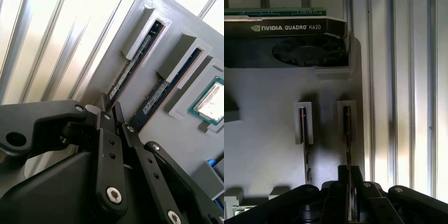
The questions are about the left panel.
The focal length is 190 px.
**Question:** Are the camera and the ram at (128, 78) separated by more than 8.8 centimetres?
(1) Yes
(2) No
**Answer:** 1

**Question:** Are the camera and the square silver chip at (217, 100) separated by more than 7 centimetres?
(1) Yes
(2) No
**Answer:** 1

**Question:** Are the camera and the spot at (105, 191) separated by more than 5 centimetres?
(1) Yes
(2) No
**Answer:** 1

**Question:** Are the camera and the spot at (135, 195) separated by more than 13 centimetres?
(1) No
(2) Yes
**Answer:** 1

